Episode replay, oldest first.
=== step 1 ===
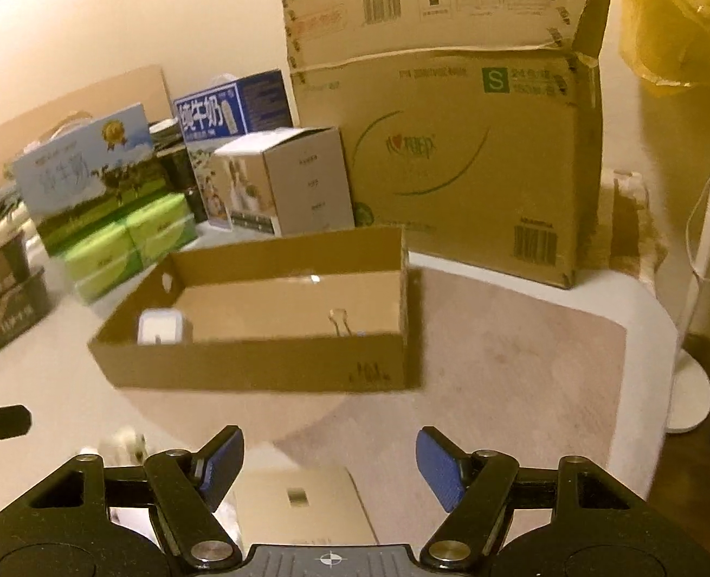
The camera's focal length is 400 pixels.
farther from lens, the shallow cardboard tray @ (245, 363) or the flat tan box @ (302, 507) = The shallow cardboard tray
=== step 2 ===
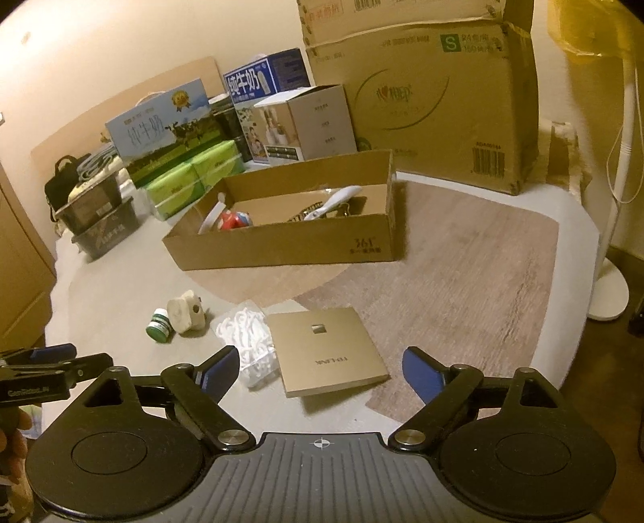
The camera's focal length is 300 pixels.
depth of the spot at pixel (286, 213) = 504 mm
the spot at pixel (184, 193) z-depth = 663 mm
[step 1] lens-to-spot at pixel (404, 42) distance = 409 mm
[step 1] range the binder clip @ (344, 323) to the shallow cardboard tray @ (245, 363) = 137 mm
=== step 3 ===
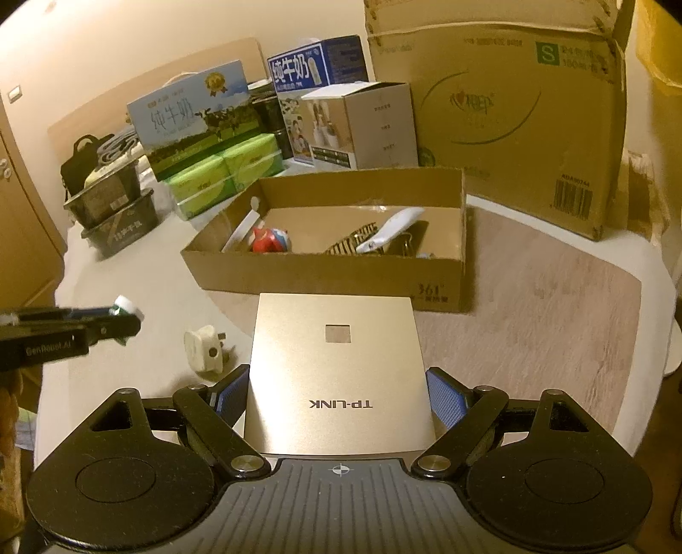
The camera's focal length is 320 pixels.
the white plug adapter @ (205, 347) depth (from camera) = 276 mm
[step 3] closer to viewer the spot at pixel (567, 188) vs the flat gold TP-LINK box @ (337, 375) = The flat gold TP-LINK box @ (337, 375)
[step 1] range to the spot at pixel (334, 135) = 532 mm
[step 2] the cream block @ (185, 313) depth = 319 mm
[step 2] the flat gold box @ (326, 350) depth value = 252 mm
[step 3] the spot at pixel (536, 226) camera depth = 375 mm
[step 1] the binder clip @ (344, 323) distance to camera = 450 mm
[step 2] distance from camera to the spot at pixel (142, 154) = 604 mm
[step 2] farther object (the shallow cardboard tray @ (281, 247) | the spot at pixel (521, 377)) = The shallow cardboard tray @ (281, 247)
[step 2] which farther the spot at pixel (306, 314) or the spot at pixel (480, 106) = The spot at pixel (480, 106)
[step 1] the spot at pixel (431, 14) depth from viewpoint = 373 mm
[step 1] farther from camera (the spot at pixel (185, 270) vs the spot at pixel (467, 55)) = The spot at pixel (185, 270)
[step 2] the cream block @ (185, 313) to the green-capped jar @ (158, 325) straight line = 47 mm
